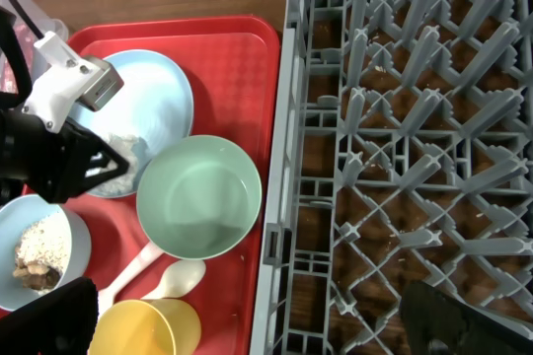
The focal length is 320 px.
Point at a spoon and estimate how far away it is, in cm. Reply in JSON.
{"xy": [185, 272], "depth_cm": 33.2}
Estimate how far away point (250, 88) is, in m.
0.371
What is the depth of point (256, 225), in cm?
32.8
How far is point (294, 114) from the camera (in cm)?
27.4
